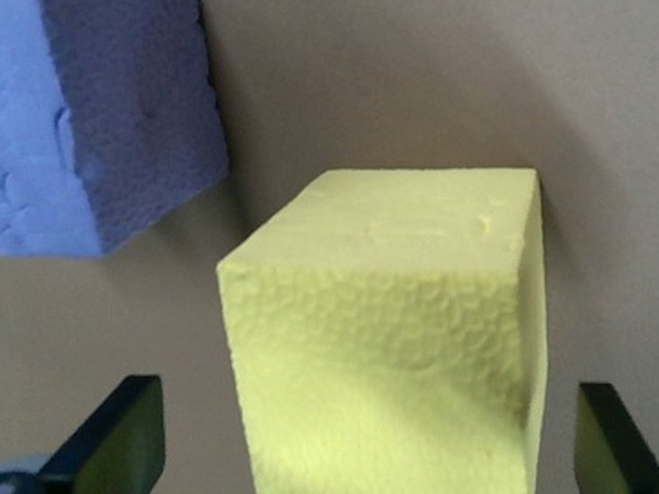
**Question:** Moving sideways at a steady speed, the bluish-purple cube at (x=29, y=113) would exit the picture slowest by heading which way, right or left?
**Answer:** right

**Question:** Going from the top of the image toward the bottom, which do you get to later: the yellow block at (x=393, y=355) or the bluish-purple cube at (x=29, y=113)?
**Answer:** the yellow block

**Question:** Gripper yanks the bluish-purple cube at (x=29, y=113) sideways, camera view: which way does it go, left or right?
**Answer:** right

